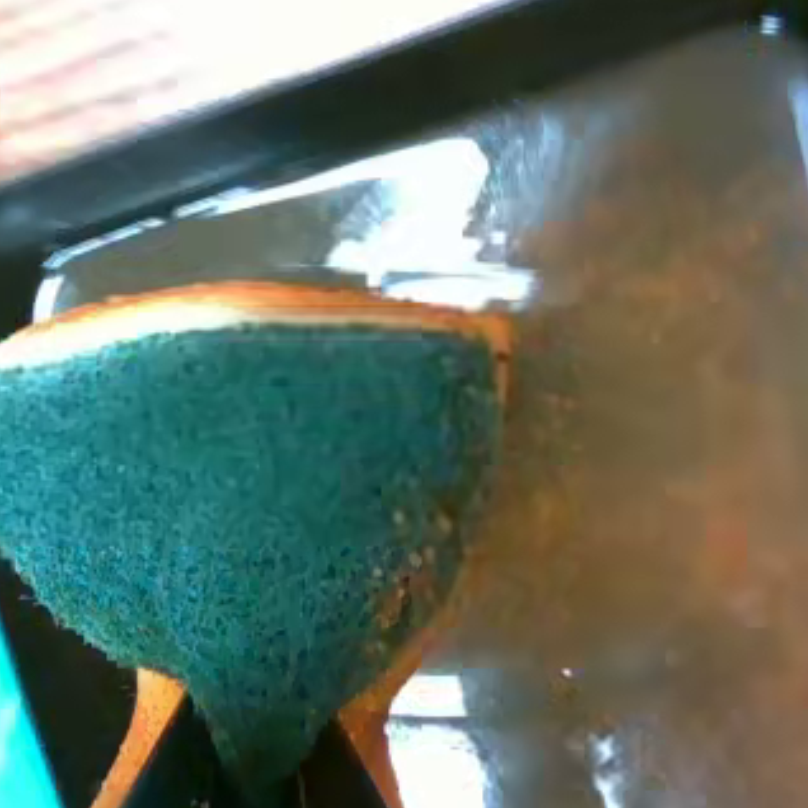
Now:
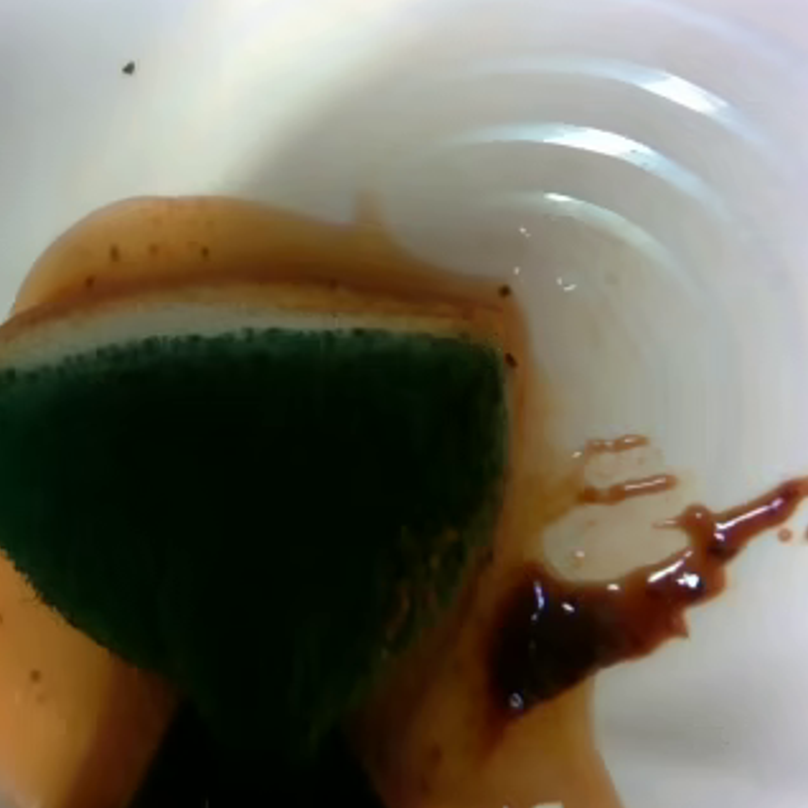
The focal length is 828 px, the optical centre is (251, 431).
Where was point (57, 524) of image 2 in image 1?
moved
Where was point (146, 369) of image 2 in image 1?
moved
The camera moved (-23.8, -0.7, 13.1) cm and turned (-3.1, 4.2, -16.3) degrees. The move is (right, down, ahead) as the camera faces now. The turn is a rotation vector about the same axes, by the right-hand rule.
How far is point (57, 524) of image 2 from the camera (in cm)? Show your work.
Match in image 1: it moved, so can't triangulate
Depth ≈ 7.3 cm
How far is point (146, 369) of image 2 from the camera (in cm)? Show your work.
Match in image 1: it moved, so can't triangulate
Depth ≈ 7.3 cm
